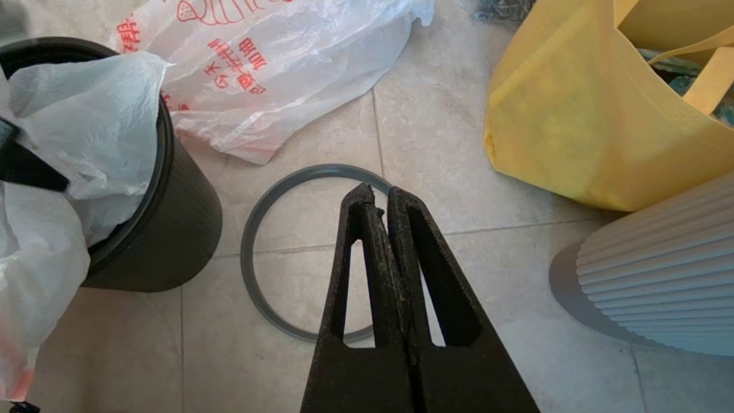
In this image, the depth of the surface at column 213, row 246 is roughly 63.9 cm.
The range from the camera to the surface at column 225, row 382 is 61.5 cm.
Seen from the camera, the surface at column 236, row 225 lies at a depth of 67.2 cm.
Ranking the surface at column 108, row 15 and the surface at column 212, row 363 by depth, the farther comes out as the surface at column 108, row 15.
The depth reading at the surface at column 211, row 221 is 58.9 cm.
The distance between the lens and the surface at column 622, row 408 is 61.2 cm.
